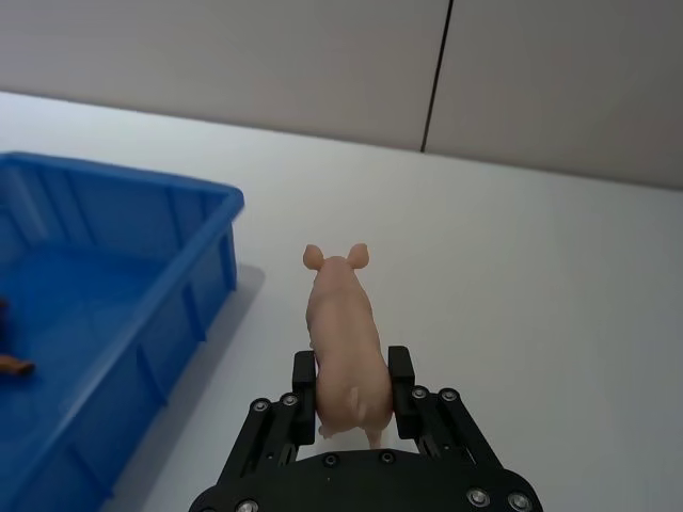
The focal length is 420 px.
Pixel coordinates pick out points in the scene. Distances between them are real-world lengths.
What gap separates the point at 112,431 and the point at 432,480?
145mm

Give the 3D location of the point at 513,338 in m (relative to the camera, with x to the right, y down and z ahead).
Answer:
(0.115, 0.054, 0.276)

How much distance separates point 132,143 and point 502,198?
0.41 metres

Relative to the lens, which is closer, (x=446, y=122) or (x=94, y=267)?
(x=94, y=267)

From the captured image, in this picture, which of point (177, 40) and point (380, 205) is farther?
point (177, 40)

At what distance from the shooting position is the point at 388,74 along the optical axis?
1.474 ft

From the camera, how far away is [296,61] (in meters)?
0.46

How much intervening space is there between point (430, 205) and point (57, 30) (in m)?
0.50

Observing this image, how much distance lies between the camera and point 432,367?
0.838 feet

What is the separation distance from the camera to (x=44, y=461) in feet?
0.45

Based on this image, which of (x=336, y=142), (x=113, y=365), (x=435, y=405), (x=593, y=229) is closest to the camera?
(x=435, y=405)

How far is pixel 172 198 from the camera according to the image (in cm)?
27.6

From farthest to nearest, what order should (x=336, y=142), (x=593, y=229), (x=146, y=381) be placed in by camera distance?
(x=336, y=142) > (x=593, y=229) > (x=146, y=381)

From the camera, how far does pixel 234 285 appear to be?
0.29 meters

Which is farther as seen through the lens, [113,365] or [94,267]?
[94,267]

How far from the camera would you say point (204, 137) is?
0.49 m

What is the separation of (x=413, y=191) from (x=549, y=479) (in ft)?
0.91

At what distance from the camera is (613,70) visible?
1.303 ft

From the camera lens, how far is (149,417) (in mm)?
212

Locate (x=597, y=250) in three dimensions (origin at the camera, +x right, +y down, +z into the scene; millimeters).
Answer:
(220, -6, 356)

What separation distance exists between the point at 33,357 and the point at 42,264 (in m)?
0.09

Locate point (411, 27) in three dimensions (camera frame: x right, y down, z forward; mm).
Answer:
(72, -230, 417)

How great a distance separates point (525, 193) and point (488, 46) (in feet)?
0.49
